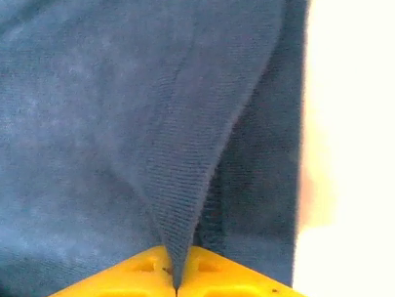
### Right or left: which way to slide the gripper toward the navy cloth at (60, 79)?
left

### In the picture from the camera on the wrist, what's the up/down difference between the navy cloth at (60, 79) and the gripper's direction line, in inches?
up by 1.4 inches

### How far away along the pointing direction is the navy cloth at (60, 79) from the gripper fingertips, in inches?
1.3 inches

